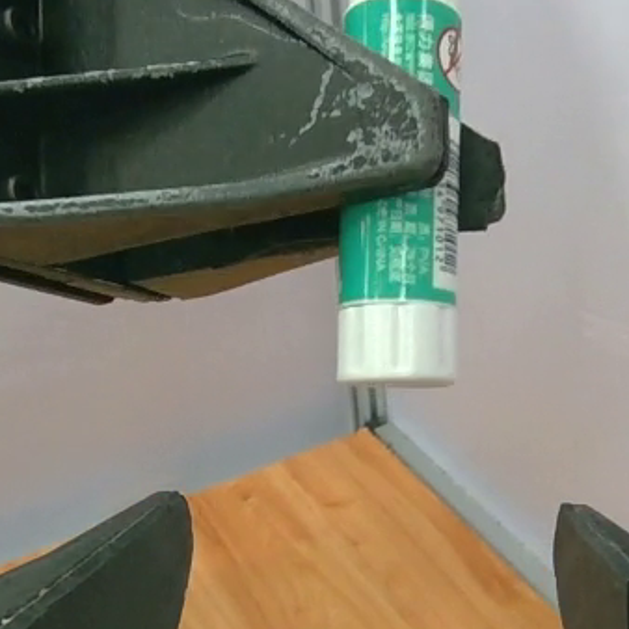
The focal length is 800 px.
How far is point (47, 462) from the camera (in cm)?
75.6
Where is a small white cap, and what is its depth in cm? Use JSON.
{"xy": [395, 334], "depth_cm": 12.0}
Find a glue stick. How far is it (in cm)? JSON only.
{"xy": [401, 21], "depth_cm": 12.2}
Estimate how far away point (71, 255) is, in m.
0.141
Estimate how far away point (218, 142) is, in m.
0.127
